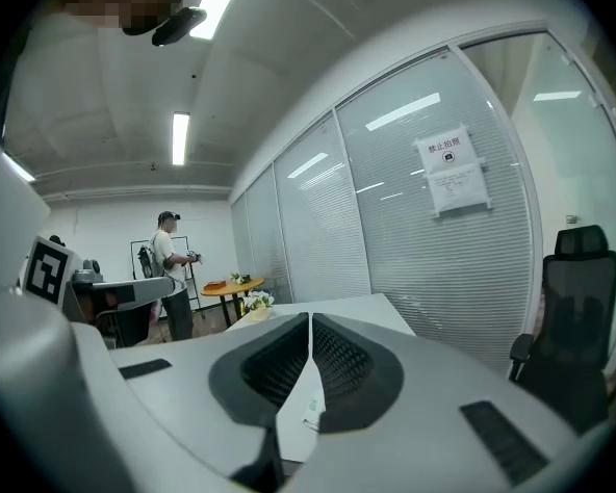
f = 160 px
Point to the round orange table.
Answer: column 226, row 287
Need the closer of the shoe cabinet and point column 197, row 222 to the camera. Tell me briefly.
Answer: I can't find the shoe cabinet in this picture.
